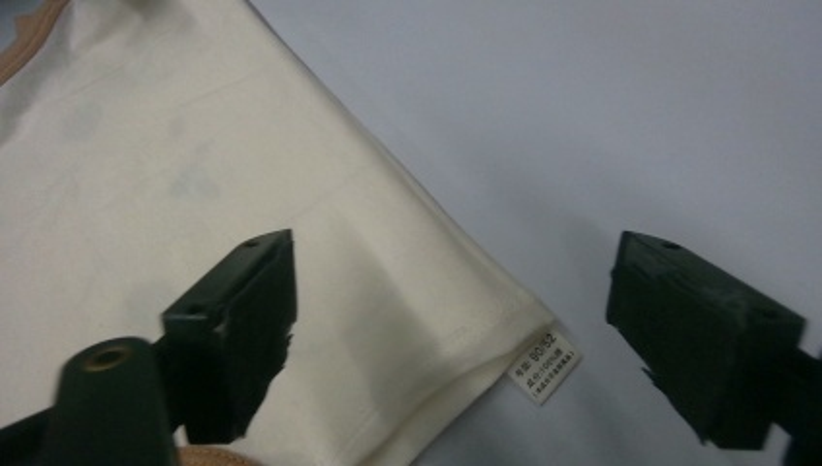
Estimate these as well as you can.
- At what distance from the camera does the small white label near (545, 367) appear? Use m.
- around 0.119 m
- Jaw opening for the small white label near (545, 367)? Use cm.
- around 1.2 cm
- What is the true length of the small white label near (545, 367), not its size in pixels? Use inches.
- around 0.7 in
